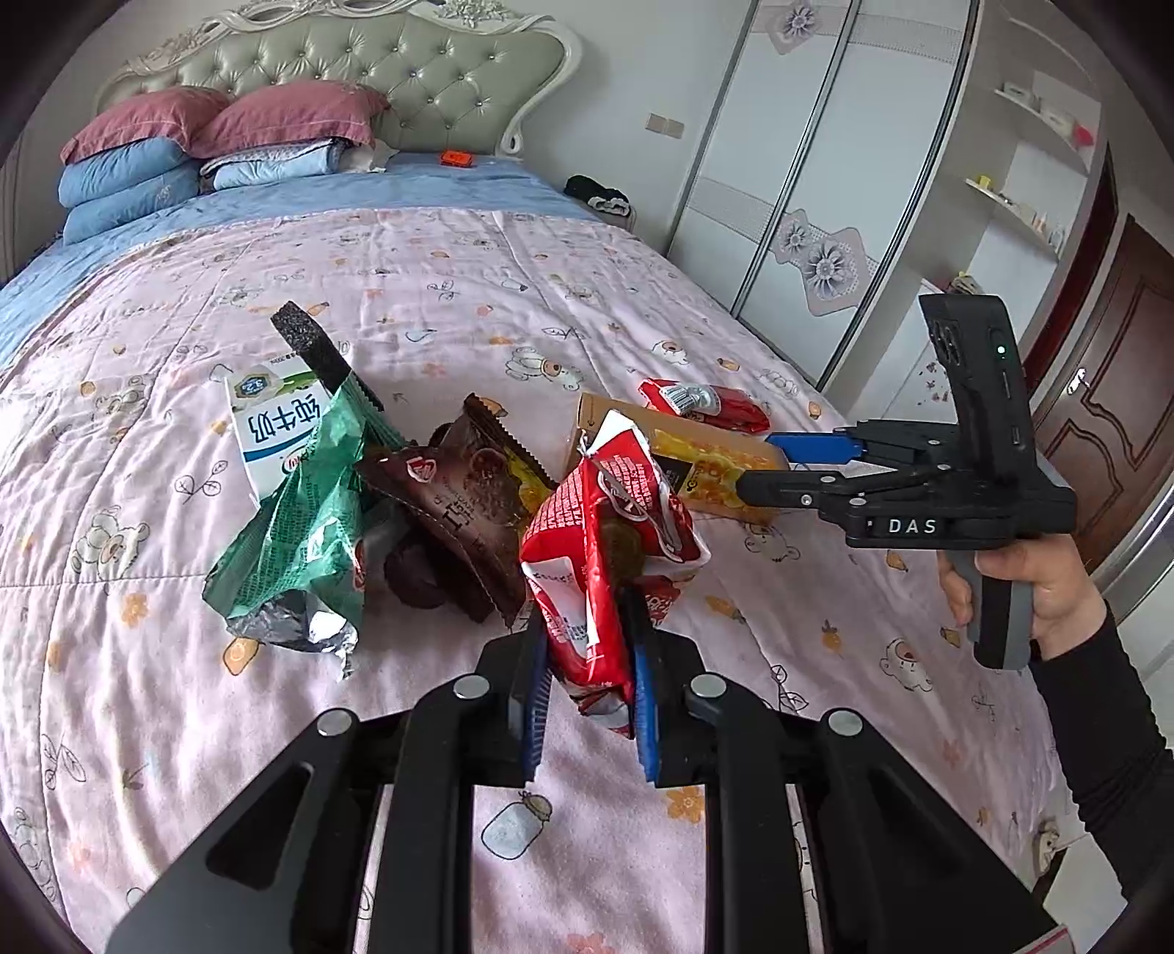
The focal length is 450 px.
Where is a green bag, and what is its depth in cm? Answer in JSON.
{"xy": [287, 584], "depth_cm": 12.4}
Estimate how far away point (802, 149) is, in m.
1.253
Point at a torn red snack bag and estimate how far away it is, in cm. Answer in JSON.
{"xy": [613, 521], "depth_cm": 10.8}
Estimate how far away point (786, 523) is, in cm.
26.4
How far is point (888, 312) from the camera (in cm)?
121.4
